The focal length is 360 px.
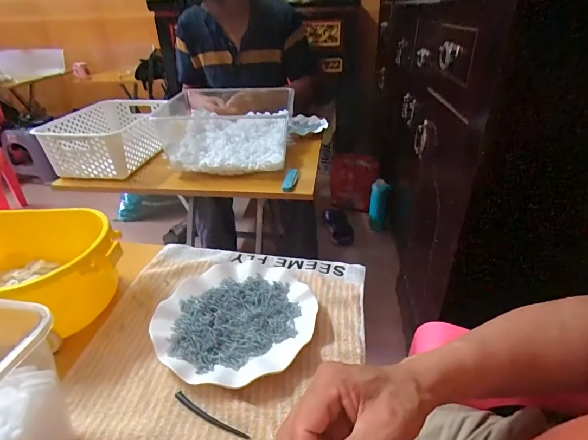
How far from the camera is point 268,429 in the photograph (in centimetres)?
32.2

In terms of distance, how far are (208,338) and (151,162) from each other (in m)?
0.61

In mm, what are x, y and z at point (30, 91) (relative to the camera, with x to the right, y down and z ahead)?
(-1646, -805, 2220)

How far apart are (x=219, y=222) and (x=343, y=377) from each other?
3.240ft

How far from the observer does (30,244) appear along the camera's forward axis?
0.49m

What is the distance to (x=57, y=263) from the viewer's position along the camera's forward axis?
1.685ft

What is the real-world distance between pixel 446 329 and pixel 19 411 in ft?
1.38

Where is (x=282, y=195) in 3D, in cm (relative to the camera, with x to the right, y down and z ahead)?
(-2.4, -5.3, 76.1)

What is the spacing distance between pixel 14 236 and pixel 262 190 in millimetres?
434

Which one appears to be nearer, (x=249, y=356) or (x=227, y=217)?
(x=249, y=356)

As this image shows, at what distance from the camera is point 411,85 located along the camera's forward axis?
1.12 m

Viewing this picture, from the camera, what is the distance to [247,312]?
1.425 feet

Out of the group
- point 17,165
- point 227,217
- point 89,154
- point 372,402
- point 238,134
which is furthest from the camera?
point 17,165

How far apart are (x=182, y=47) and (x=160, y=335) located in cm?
119.3

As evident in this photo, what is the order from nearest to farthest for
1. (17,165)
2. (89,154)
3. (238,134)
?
1. (89,154)
2. (238,134)
3. (17,165)

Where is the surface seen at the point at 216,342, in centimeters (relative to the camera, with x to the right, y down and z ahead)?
(-8.6, 13.6, 39.4)

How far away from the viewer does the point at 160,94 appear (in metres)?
2.09

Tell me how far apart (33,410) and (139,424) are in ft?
0.33

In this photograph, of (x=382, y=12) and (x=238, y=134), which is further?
(x=382, y=12)

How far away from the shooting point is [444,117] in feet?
2.65

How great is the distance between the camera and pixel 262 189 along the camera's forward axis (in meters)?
0.77

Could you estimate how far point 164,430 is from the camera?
0.33 meters

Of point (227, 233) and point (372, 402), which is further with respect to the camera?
point (227, 233)
